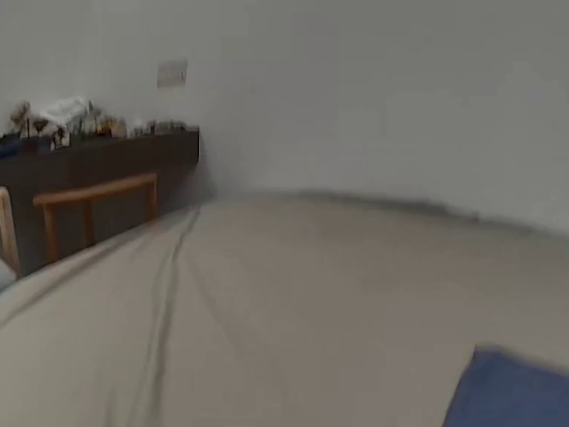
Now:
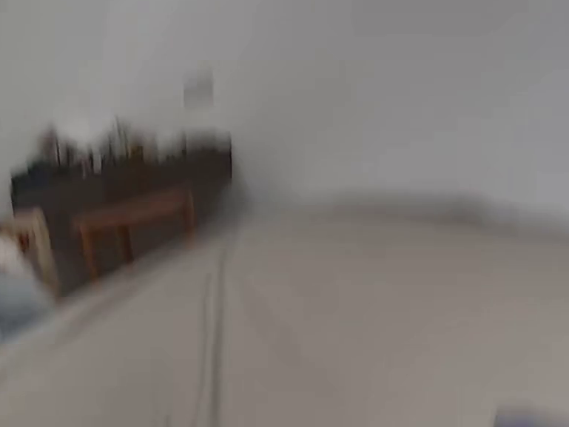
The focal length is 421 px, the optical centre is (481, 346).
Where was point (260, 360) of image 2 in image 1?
[207, 342]
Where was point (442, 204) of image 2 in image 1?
[405, 200]
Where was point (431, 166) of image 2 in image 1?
[397, 161]
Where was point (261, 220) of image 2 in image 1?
[225, 207]
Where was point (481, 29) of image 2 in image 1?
[457, 28]
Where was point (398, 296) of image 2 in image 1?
[351, 287]
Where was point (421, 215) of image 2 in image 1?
[384, 210]
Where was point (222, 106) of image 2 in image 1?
[191, 91]
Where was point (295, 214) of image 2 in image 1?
[259, 202]
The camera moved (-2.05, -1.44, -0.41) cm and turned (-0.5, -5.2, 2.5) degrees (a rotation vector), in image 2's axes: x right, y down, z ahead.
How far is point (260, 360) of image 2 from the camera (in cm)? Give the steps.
Match in image 1: (207, 342)
Lens distortion: too large to triangulate
Depth by eye ≈ 55.9 cm
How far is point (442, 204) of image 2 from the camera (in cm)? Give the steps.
Match in image 1: (405, 200)
Lens distortion: too large to triangulate
Depth by eye ≈ 139.0 cm
